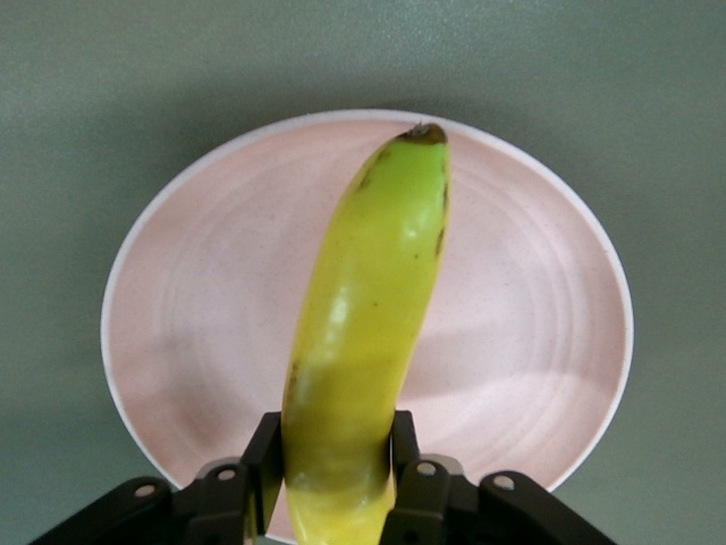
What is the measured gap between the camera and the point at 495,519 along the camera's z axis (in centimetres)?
10.2

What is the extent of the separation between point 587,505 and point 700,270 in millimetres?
138

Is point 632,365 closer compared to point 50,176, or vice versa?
point 50,176

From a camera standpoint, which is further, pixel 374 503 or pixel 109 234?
pixel 109 234

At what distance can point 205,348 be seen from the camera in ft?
0.610

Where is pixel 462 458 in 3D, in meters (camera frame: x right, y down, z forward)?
(0.046, 0.087, 0.207)

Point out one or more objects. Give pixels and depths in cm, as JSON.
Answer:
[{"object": "pink plate", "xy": [533, 342], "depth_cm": 18.2}, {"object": "banana", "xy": [365, 329], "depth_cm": 12.1}]

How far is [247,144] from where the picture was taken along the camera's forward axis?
0.438 ft

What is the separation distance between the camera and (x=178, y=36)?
144 millimetres

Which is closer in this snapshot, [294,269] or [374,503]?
[374,503]

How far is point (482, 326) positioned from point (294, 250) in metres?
0.083

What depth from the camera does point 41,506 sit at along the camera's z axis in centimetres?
23.6

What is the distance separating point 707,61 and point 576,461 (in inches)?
6.05

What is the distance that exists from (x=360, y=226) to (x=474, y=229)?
6.4 centimetres

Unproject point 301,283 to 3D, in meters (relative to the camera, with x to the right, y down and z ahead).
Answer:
(-0.026, 0.004, 0.176)

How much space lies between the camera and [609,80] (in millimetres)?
148

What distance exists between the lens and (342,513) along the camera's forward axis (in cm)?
13.7

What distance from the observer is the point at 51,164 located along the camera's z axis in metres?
0.161
